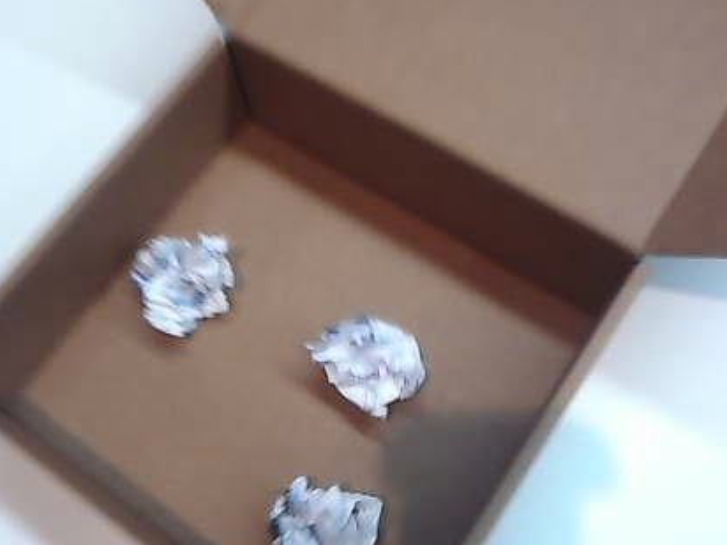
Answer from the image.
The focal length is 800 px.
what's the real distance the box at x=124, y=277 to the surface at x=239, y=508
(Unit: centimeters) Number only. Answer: 12
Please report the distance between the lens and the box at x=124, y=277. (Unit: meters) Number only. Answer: 0.37
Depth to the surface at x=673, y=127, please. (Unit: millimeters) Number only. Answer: 312
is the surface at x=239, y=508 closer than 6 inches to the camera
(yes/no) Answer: No
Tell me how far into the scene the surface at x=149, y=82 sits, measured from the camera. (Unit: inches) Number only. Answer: 16
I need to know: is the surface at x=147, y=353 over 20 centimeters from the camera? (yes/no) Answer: Yes
